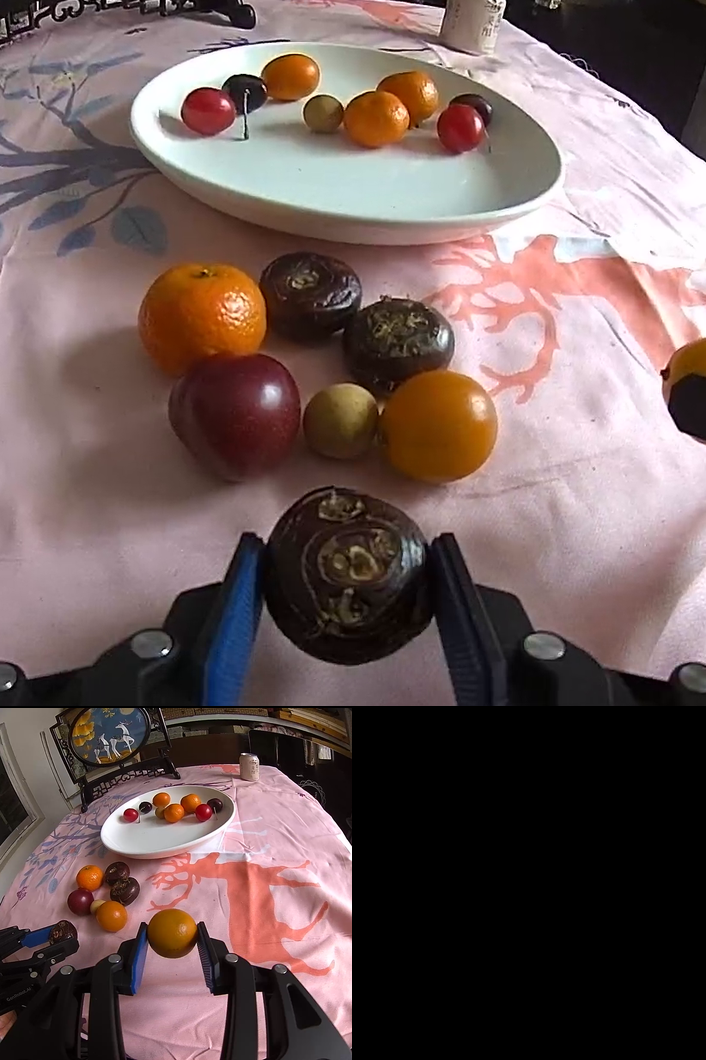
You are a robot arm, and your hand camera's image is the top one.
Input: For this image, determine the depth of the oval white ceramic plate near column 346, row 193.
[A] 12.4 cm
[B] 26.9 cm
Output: B
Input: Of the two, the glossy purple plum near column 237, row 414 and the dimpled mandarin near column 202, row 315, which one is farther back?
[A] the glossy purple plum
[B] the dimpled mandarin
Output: B
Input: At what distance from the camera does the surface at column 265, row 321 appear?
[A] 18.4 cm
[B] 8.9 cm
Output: A
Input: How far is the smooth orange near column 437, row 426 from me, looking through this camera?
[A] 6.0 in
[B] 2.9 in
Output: A
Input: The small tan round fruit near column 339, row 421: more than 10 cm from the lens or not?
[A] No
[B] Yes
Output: B
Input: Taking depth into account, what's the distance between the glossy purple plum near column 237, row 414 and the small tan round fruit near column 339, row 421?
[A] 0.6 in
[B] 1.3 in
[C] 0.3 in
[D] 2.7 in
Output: B
